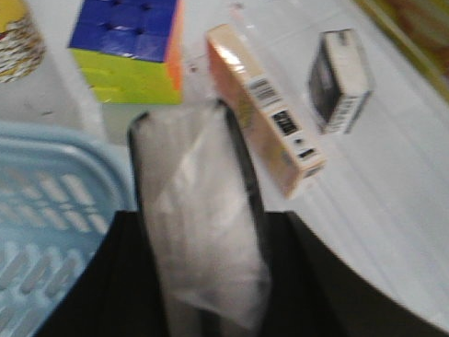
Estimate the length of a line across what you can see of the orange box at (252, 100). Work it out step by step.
Real span ~ 15.4 cm
Endpoints: (207, 34), (305, 177)
Apparent span = sqrt((305 - 207)**2 + (177 - 34)**2) = 173 px
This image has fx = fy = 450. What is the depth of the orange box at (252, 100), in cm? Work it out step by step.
Distance = focal length * real span / apparent span = 450 * 15.4 / 173 = 40.1 cm
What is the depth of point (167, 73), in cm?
41.1
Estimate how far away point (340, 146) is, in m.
0.457
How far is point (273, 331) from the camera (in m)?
0.082
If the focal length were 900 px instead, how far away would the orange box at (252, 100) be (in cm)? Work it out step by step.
Distance = focal length * real span / apparent span = 900 * 15.4 / 173 = 80.1 cm
